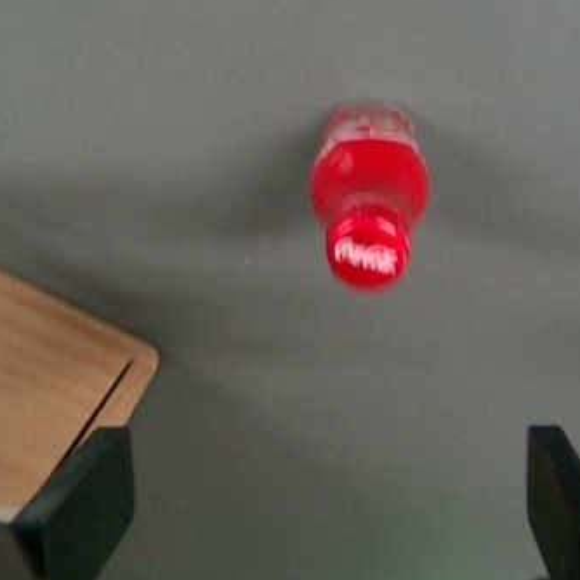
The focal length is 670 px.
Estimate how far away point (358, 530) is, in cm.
47.9
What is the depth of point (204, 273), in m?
0.42
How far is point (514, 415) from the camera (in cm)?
45.1
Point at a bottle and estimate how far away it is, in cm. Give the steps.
Position in the image: (369, 181)
Opposite edges: (311, 196), (428, 196)
Size in the image = 428 - 311 = 117 px
Actual size ~ 4.9 cm
Distance from the camera = focal length * actual size / size in the image = 670 * 4.9 / 117 = 28.1 cm
